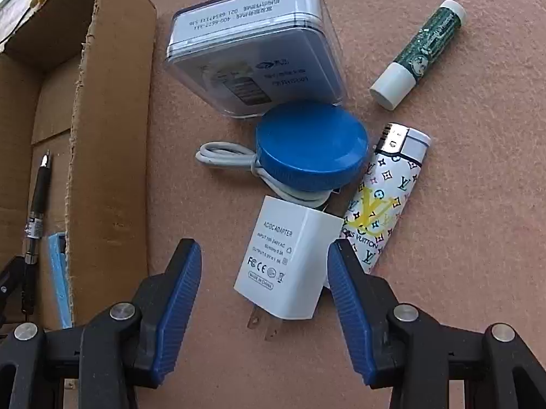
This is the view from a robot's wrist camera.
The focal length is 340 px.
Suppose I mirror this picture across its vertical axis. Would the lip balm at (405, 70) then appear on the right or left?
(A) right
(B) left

B

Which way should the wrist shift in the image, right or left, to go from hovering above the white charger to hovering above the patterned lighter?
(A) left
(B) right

B

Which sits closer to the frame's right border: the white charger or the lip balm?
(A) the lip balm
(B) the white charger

A

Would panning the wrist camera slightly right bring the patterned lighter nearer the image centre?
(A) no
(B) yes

B

